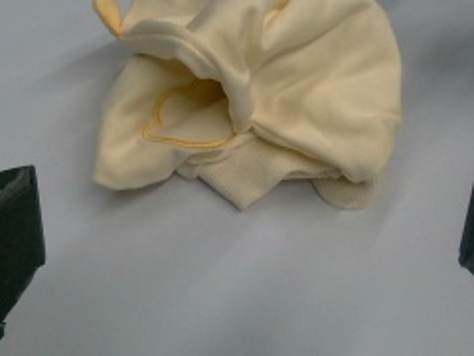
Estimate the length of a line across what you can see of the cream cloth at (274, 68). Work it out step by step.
Actual span ≈ 14.8 cm
Edge pixels: (123, 68), (399, 68)
Apparent span = 399 - 123 = 276 px
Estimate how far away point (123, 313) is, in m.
0.184
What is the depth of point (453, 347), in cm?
18.6
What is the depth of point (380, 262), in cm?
21.3
